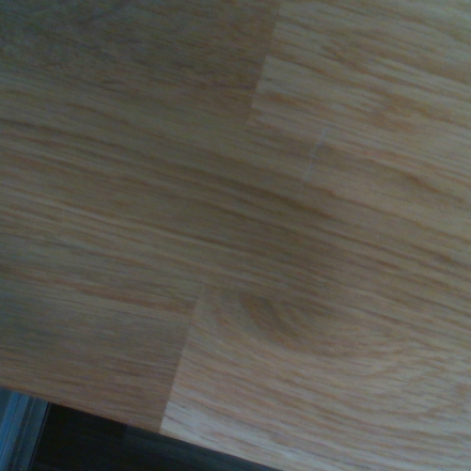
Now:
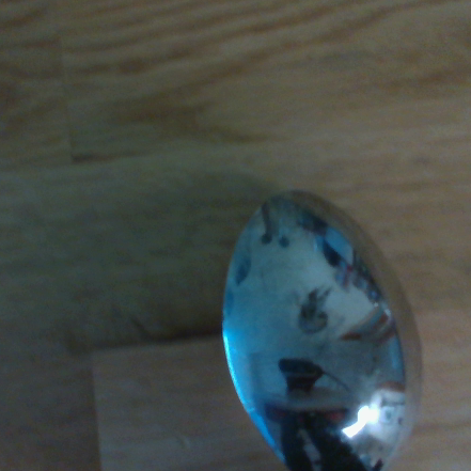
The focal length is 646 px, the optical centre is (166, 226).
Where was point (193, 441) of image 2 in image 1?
out of view
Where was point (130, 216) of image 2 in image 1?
out of view
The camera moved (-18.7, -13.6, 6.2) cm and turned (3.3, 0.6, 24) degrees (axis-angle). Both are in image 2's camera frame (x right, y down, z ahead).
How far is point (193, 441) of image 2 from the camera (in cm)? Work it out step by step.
Match in image 1: out of view, so can't triangulate
Estimated depth ≈ 15.4 cm
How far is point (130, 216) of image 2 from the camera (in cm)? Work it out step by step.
Match in image 1: out of view, so can't triangulate
Estimated depth ≈ 15.8 cm
